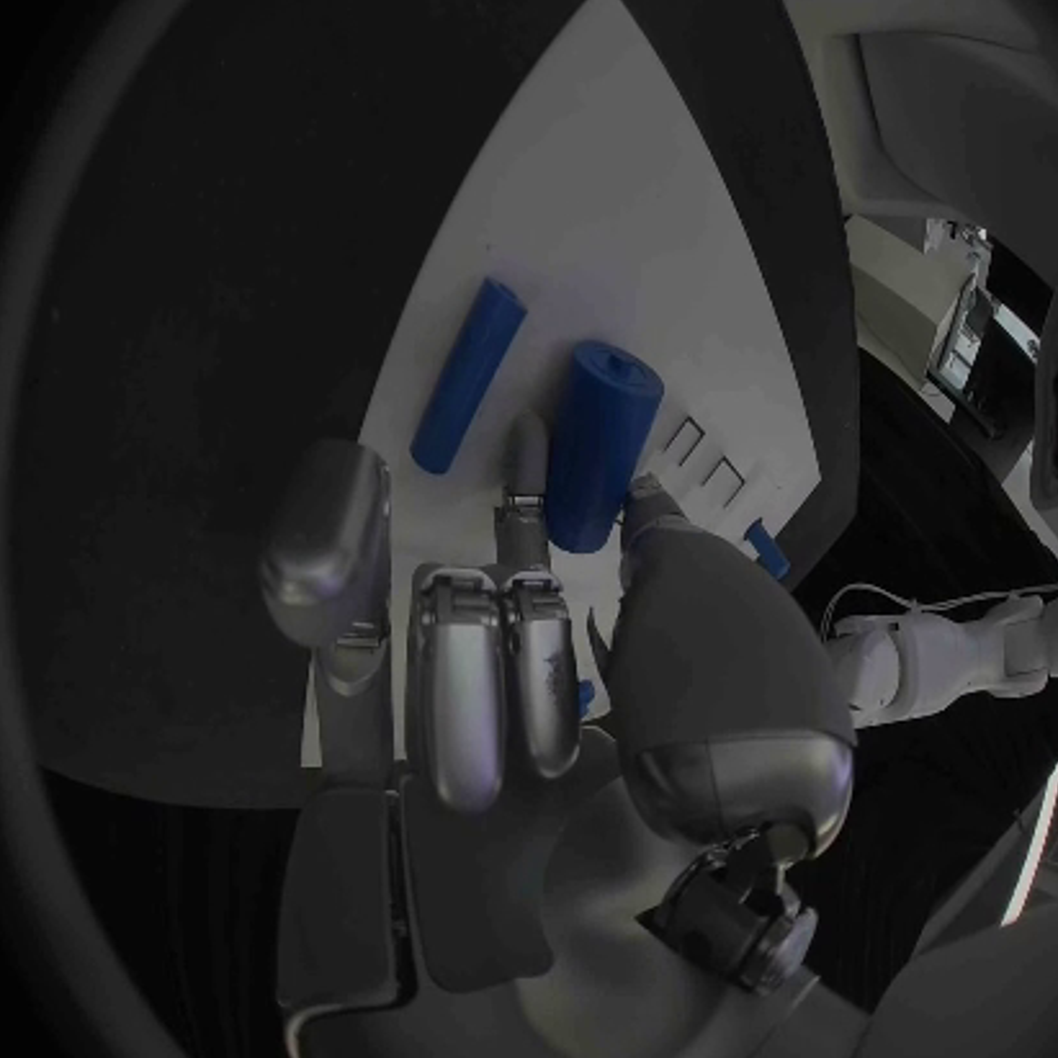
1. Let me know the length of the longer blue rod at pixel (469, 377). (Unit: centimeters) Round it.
That's around 5 centimeters.
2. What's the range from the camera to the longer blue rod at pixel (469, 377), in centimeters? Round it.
About 9 centimeters from the camera.
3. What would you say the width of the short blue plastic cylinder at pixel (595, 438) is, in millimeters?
About 32 millimeters, judging by the image.
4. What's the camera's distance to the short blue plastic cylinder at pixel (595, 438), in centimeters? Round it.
It's about 11 centimeters away.
